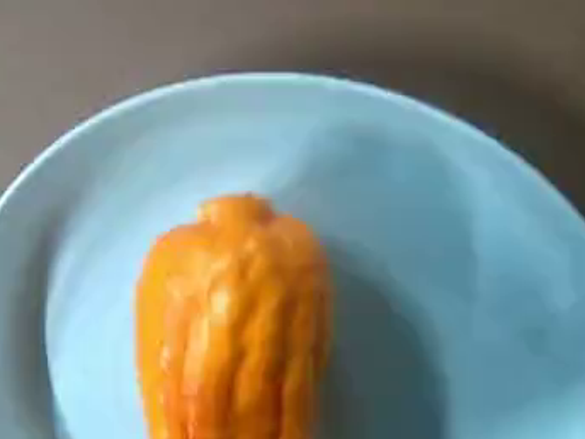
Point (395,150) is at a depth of 6.2 inches.
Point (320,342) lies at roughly 5.6 inches from the camera.
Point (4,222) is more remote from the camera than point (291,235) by 1.1 inches.
